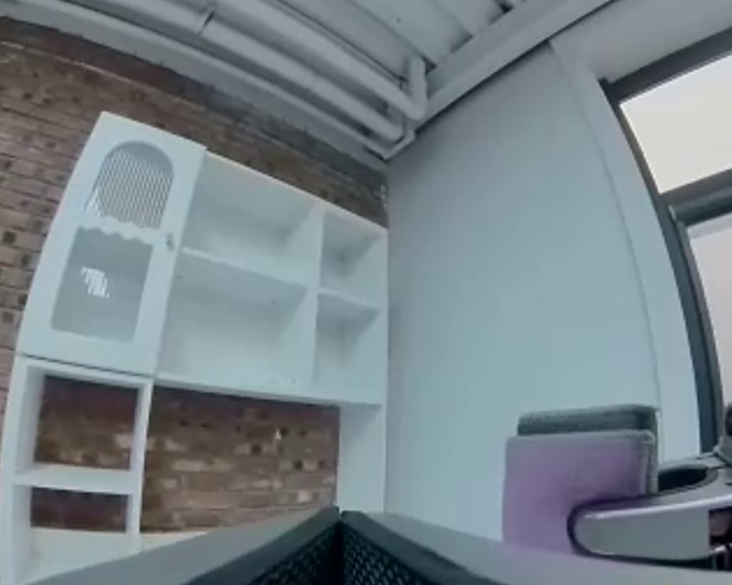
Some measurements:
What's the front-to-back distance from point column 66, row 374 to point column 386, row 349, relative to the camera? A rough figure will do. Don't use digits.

Fifty-five centimetres.

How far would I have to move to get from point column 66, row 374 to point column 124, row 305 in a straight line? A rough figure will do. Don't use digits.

Twenty-one centimetres.

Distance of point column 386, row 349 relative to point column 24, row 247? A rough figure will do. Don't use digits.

One hundred nineteen centimetres.

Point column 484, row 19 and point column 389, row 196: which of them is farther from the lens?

Point column 389, row 196.

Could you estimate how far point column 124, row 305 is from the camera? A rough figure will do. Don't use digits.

Sixty-nine centimetres.

